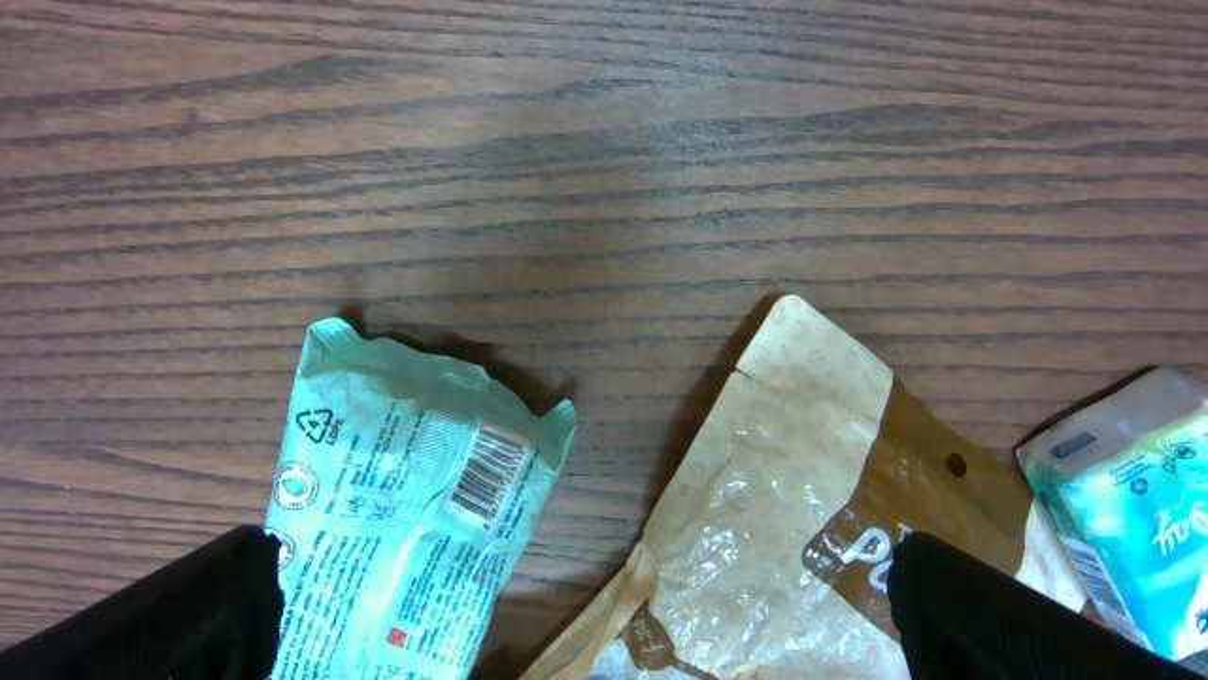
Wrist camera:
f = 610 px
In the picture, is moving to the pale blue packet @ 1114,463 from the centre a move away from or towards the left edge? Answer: Away from
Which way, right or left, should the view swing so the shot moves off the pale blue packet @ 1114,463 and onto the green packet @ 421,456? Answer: Left
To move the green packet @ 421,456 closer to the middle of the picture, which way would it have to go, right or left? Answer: Right
